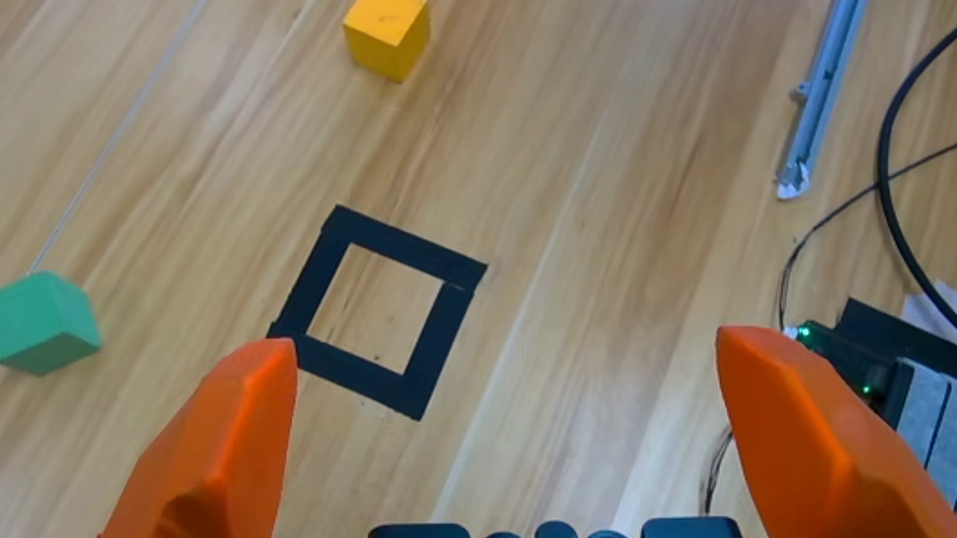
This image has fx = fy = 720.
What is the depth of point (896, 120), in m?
0.451
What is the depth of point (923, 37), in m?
0.468
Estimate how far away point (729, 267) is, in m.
0.426
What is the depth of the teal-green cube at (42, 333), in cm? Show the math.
Actual size ~ 5.5 cm
Opposite edges: (20, 279), (58, 369)
Size in the image = sqrt((58 - 20)**2 + (369 - 279)**2) = 98 px
Distance from the camera = focal length * actual size / size in the image = 720 * 5.5 / 98 = 40.4 cm
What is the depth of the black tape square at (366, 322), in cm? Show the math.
Actual size ~ 10.1 cm
Opposite edges: (340, 385), (406, 232)
Size in the image = sqrt((406 - 340)**2 + (385 - 232)**2) = 167 px
Distance from the camera = focal length * actual size / size in the image = 720 * 10.1 / 167 = 43.5 cm
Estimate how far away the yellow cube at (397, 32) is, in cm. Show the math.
Actual size ~ 5.2 cm
Opposite edges: (350, 9), (424, 46)
Size in the image = sqrt((424 - 350)**2 + (46 - 9)**2) = 83 px
Distance from the camera = focal length * actual size / size in the image = 720 * 5.2 / 83 = 45.1 cm
